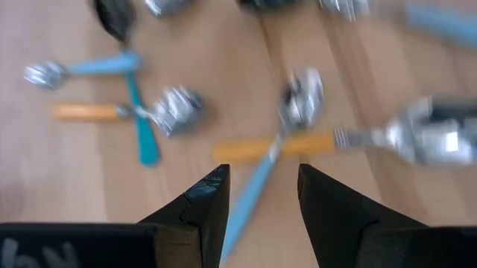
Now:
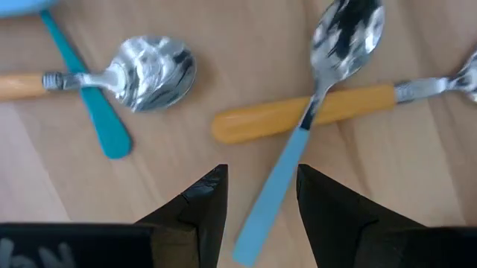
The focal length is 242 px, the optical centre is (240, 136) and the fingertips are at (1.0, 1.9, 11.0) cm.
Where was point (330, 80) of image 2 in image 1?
[289, 124]
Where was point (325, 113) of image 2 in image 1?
[286, 147]
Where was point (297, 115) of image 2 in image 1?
[267, 147]
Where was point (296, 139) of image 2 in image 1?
[263, 166]
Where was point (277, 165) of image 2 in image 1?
[249, 182]
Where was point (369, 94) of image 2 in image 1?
[316, 136]
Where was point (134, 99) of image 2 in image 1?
[166, 127]
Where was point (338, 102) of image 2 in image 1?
[295, 140]
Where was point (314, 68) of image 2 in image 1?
[279, 115]
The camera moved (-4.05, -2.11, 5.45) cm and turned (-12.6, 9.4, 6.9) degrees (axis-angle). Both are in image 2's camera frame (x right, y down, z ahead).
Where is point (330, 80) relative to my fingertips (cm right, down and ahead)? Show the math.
Match in image 1: (289, 124)
Lens distortion: small
Corrected for the turn = (289, 124) rotated by (12.6, -9.4, -6.9) degrees = (245, 66)
Disparity in x = 245 − 330 = -85 px
Pixels from centre = 245 − 240 = 5 px
Depth = (focal length × move right − pixels from centre × move ahead) ÷ disparity = (242 × (-4.05) − 5 × 5.45) ÷ (-85) = (-980.1 − 27.25) ÷ (-85) = -1007.35 ÷ (-85) = 11.9 cm
Right of the camera = (x − centre x) × depth ÷ focal length = (330 − 240) × 11.9 ÷ 242 = 4.4 cm
Down from the camera = (y − centre y) × depth ÷ focal length = (80 − 136) × 11.9 ÷ 242 = -2.8 cm
Offset = (right, down, depth) − fingertips = (4.4, -2.8, 11.9) − (1.0, 1.9, 11.0) = (3.4, -4.7, 0.9) cm
Is that point where the fingertips would close? no
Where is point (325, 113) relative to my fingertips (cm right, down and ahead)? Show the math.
Match in image 1: (286, 147)
Lens distortion: small
Corrected for the turn = (286, 147) rotated by (12.6, -9.4, -6.9) degrees = (244, 90)
Disparity in x = 244 − 325 = -81 px
Pixels from centre = 244 − 240 = 4 px
Depth = (focal length × move right − pixels from centre × move ahead) ÷ disparity = (242 × (-4.05) − 4 × 5.45) ÷ (-81) = (-980.1 − 21.8) ÷ (-81) = -1001.9 ÷ (-81) = 12.4 cm
Right of the camera = (x − centre x) × depth ÷ focal length = (325 − 240) × 12.4 ÷ 242 = 4.4 cm
Down from the camera = (y − centre y) × depth ÷ focal length = (113 − 136) × 12.4 ÷ 242 = -1.2 cm
Offset = (right, down, depth) − fingertips = (4.4, -1.2, 12.4) − (1.0, 1.9, 11.0) = (3.4, -3.1, 1.4) cm
Is that point where the fingertips would close? no
